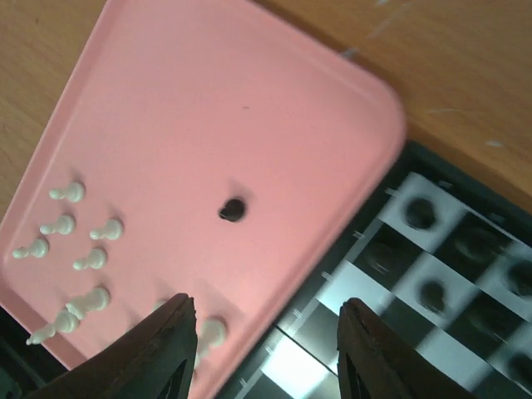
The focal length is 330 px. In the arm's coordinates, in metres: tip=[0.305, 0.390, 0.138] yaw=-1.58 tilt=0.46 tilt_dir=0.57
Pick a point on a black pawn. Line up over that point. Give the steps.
Black pawn: pixel (433, 291)
Going straight down, the gripper lands at: (318, 240)
Offset right in the picture: about 0.065 m
Offset up in the picture: about -0.024 m
Picture right, in the arm's axes = (cos(yaw), sin(yaw)) = (cos(-1.58), sin(-1.58)) = (-0.009, -1.000)
Picture up, in the arm's axes = (-sin(yaw), cos(yaw)) = (1.000, -0.009)
Move = offset right * picture right + offset up * picture up = 0.065 * (-0.009, -1.000) + (-0.024) * (1.000, -0.009) = (-0.025, -0.065) m
Goal = tip + move = (0.305, 0.390) + (-0.025, -0.065) = (0.280, 0.325) m
Distance to move = sqrt((-0.025)^2 + (-0.065)^2) = 0.070 m
Lined up before moving (within 0.02 m)? 0.070 >= 0.02, so no
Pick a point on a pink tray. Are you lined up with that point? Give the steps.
Pink tray: pixel (198, 103)
Going straight down, the gripper lands at: (318, 240)
Offset right in the picture: about -0.086 m
Offset up in the picture: about 0.090 m
Picture right, in the arm's axes = (cos(yaw), sin(yaw)) = (cos(-1.58), sin(-1.58)) = (-0.009, -1.000)
Picture up, in the arm's axes = (-sin(yaw), cos(yaw)) = (1.000, -0.009)
Move = offset right * picture right + offset up * picture up = -0.086 * (-0.009, -1.000) + 0.090 * (1.000, -0.009) = (0.091, 0.085) m
Goal = tip + move = (0.305, 0.390) + (0.091, 0.085) = (0.396, 0.475) m
Distance to move = sqrt(0.091^2 + 0.085^2) = 0.125 m
Lined up (within 0.02 m)? 0.125 >= 0.02, so no
